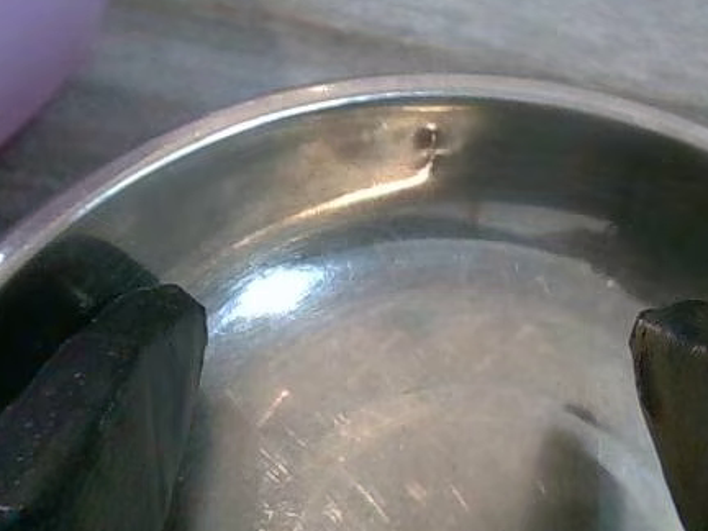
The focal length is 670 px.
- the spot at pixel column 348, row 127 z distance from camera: 4 in
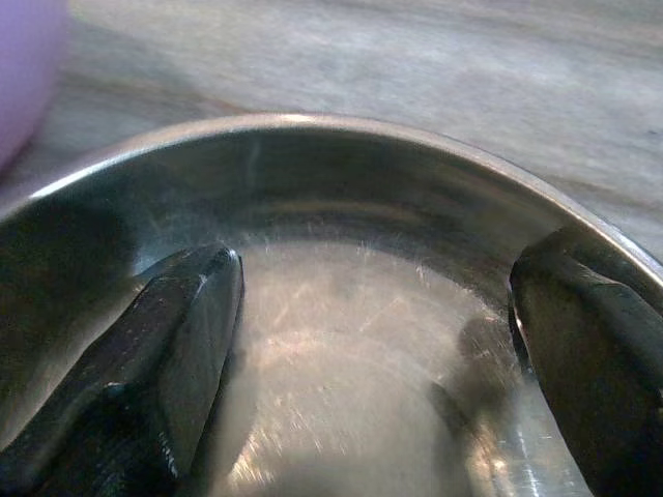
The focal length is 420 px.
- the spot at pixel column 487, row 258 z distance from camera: 4 in
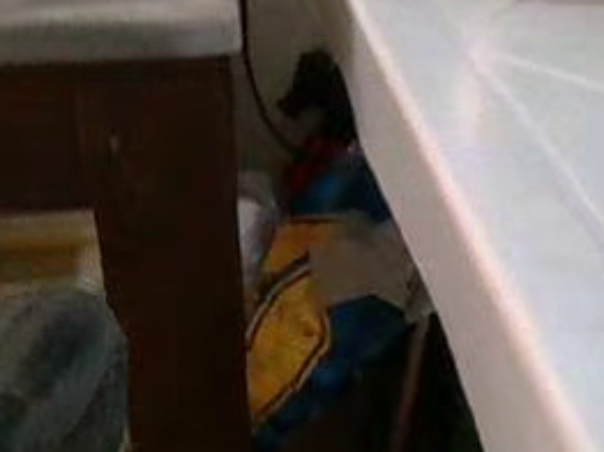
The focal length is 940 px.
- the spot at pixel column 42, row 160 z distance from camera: 15 in
